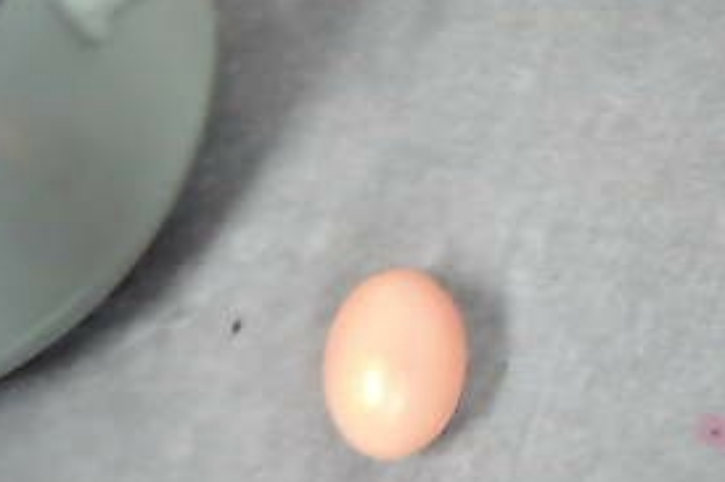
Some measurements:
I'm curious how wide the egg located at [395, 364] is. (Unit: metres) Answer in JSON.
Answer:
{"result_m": 0.043}
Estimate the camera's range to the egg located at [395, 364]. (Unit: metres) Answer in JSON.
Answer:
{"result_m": 0.344}
